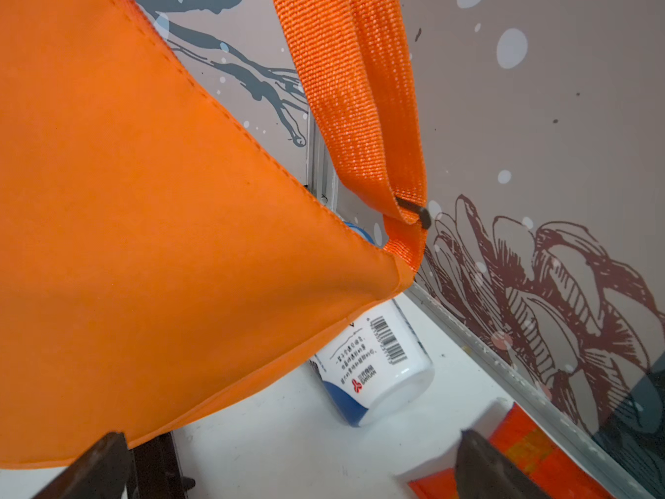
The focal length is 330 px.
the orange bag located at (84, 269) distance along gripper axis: 0.030 m.
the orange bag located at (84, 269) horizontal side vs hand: Left.
